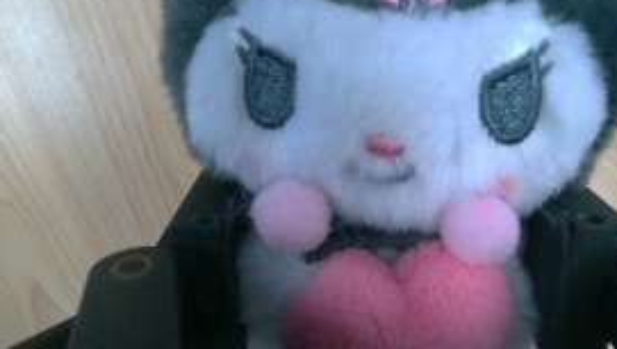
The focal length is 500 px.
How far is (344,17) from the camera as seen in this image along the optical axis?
64 mm

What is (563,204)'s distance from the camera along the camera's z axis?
0.077 metres

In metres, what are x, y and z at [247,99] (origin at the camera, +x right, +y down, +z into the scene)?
(-0.009, -0.011, 0.071)

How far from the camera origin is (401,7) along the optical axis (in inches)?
2.49

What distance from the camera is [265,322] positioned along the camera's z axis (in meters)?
0.079

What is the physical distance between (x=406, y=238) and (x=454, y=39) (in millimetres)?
30

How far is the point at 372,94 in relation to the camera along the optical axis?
0.215 ft

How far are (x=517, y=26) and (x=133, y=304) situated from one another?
6.1 centimetres

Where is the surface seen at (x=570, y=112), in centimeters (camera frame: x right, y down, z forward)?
(3.7, -0.9, 6.8)

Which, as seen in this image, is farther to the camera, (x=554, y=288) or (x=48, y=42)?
(x=48, y=42)

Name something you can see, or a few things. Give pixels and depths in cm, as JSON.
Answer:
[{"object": "small plush doll", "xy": [385, 128], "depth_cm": 6.7}]

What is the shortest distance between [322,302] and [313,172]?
0.061ft

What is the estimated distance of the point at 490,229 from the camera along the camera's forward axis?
6.9 cm

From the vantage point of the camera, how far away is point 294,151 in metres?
0.072

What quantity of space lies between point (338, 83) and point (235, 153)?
0.064 ft

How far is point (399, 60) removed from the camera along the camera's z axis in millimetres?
64

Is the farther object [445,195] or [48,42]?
[48,42]

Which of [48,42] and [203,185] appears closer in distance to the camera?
[203,185]
